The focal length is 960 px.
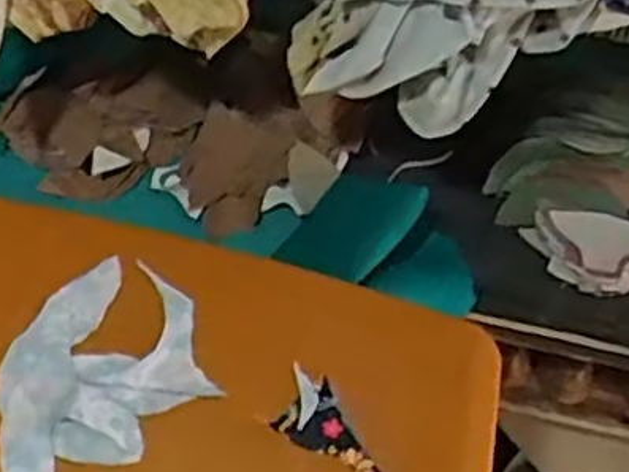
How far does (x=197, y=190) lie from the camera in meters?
0.861

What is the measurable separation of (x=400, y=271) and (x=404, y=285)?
12 mm

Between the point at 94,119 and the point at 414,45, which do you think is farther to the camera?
the point at 94,119

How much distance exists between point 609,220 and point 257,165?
0.295 meters

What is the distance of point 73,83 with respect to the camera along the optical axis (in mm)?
909

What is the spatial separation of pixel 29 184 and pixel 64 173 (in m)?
0.034

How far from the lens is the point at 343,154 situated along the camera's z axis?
841 millimetres

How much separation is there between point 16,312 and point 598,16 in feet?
1.534

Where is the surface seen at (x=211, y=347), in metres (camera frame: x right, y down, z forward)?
(-0.070, 0.075, 0.645)

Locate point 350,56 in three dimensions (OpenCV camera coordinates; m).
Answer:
(0.024, -0.120, 0.636)

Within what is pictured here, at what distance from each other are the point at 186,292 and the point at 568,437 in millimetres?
811

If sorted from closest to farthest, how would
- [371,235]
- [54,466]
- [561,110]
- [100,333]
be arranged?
[54,466] → [100,333] → [371,235] → [561,110]

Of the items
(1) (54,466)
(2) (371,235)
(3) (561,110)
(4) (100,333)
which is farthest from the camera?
(3) (561,110)

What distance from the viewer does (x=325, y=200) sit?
2.730 ft

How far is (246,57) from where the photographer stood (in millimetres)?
865

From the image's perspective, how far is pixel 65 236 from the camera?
0.709 metres

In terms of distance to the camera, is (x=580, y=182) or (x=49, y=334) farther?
(x=580, y=182)

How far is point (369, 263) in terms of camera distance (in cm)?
75.5

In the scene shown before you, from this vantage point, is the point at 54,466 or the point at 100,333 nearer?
the point at 54,466

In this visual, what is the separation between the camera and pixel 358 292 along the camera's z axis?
26.35 inches

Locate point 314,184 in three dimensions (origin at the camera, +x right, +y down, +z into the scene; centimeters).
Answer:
(-0.1, -4.5, 83.3)

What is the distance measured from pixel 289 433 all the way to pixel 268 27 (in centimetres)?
44.5

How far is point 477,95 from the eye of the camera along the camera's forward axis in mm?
645
